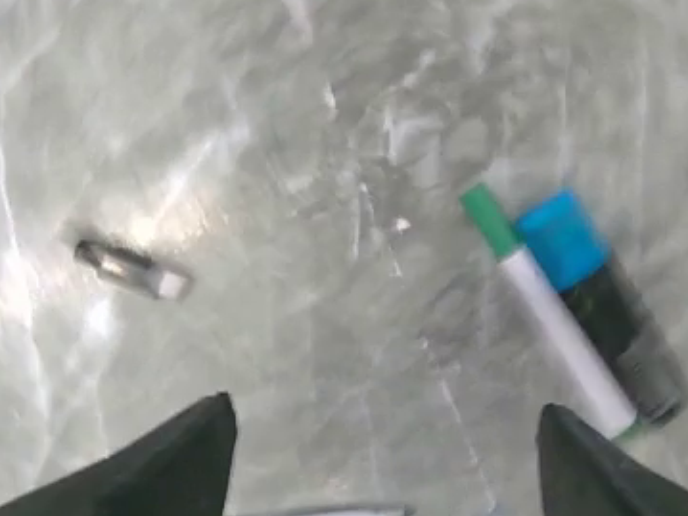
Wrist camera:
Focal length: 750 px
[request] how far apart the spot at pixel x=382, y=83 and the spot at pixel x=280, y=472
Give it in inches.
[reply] approx. 6.2 inches
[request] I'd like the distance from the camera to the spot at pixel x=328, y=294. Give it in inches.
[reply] approx. 11.8 inches
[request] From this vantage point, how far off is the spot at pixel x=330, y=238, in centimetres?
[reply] approx. 29.9 centimetres
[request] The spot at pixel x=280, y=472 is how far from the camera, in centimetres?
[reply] approx. 29.7 centimetres
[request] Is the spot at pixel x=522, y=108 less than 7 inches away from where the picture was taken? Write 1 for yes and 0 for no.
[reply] 0
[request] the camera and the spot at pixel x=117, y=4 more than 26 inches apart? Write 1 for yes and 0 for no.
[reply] 0
